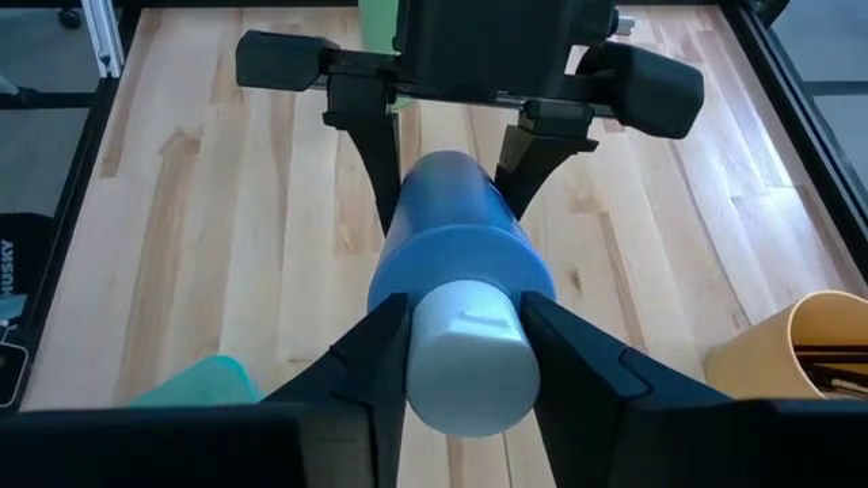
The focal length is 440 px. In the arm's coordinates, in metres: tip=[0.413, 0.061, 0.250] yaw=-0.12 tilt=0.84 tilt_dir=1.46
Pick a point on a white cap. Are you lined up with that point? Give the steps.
White cap: pixel (467, 359)
Where the gripper would land, going straight down: (474, 314)
Error right in the picture ≈ -0.003 m
Error up in the picture ≈ -0.014 m
Picture right, in the arm's axes = (cos(yaw), sin(yaw)) = (cos(-0.12), sin(-0.12)) = (0.993, -0.120)
Picture up, in the arm's axes = (-sin(yaw), cos(yaw)) = (0.120, 0.993)
Move = error right × picture right + error up × picture up = -0.003 × (0.993, -0.120) + (-0.014) × (0.120, 0.993) = (-0.005, -0.014) m
Goal = tip + move = (0.413, 0.061) + (-0.005, -0.014) = (0.408, 0.047) m
Length of the move = √((-0.005)² + (-0.014)²) = 0.015 m
Lined up (within 0.02 m)? 0.015 < 0.02, so yes
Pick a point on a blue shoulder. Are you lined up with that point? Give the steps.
Blue shoulder: pixel (455, 277)
Where the gripper would land, going straight down: (474, 314)
Error right in the picture ≈ -0.004 m
Error up in the picture ≈ 0.009 m
Picture right, in the arm's axes = (cos(yaw), sin(yaw)) = (cos(-0.12), sin(-0.12)) = (0.993, -0.120)
Picture up, in the arm's axes = (-sin(yaw), cos(yaw)) = (0.120, 0.993)
Move = error right × picture right + error up × picture up = -0.004 × (0.993, -0.120) + 0.009 × (0.120, 0.993) = (-0.003, 0.009) m
Goal = tip + move = (0.413, 0.061) + (-0.003, 0.009) = (0.410, 0.070) m
Length of the move = √((-0.003)² + 0.009²) = 0.009 m
Lined up (within 0.02 m)? 0.009 < 0.02, so yes
